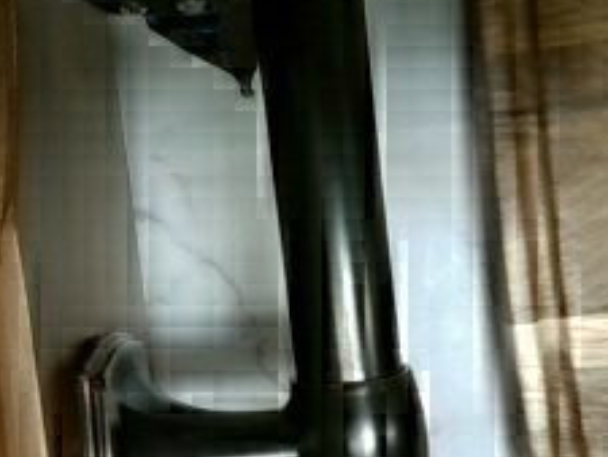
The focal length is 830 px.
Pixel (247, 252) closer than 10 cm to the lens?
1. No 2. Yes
1. No
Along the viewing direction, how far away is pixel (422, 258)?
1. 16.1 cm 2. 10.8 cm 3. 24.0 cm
3. 24.0 cm
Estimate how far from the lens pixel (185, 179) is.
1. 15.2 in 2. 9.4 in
2. 9.4 in
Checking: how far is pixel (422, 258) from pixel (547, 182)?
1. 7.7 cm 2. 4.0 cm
2. 4.0 cm
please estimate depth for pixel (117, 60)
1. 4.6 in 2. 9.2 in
2. 9.2 in
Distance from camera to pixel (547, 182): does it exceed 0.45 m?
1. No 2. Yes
1. No
